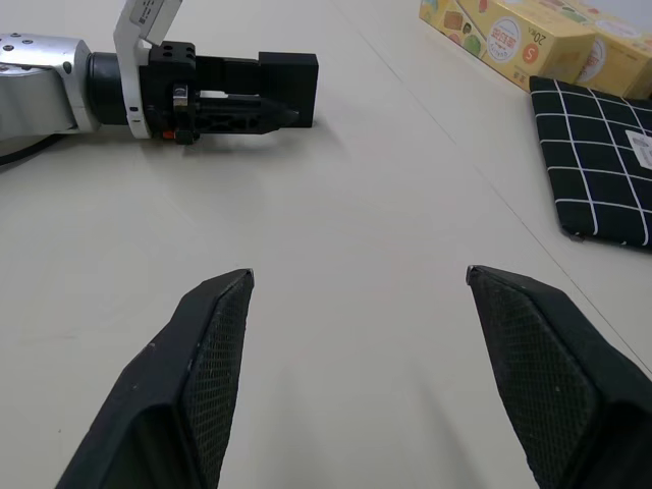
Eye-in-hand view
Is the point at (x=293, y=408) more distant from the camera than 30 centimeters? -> Nope.
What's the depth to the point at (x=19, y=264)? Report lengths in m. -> 0.215
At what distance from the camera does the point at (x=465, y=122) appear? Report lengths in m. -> 0.372
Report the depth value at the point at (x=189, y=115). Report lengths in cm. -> 26.3
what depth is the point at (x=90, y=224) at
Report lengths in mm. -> 238
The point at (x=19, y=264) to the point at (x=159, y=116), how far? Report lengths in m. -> 0.122
